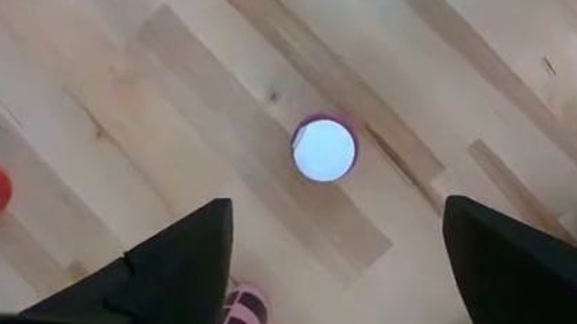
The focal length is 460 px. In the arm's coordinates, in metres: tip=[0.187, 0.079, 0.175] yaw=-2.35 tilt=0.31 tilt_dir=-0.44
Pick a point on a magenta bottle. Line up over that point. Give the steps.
Magenta bottle: pixel (323, 149)
Spot straight below the gripper: (353, 173)
Offset right in the image ≈ -0.013 m
Offset up in the image ≈ 0.011 m
Image right, in the arm's axes = (cos(yaw), sin(yaw)) = (cos(-2.35), sin(-2.35)) = (-0.703, -0.711)
Image up, in the arm's axes = (-sin(yaw), cos(yaw)) = (0.711, -0.703)
Move = offset right × image right + offset up × image up = -0.013 × (-0.703, -0.711) + 0.011 × (0.711, -0.703) = (0.017, 0.002) m
New position = tip + move = (0.187, 0.079) + (0.017, 0.002) = (0.204, 0.081) m
Distance to move = √(0.017² + 0.002²) = 0.017 m
Lined up to begin with (within 0.02 m)? 0.017 < 0.02, so yes
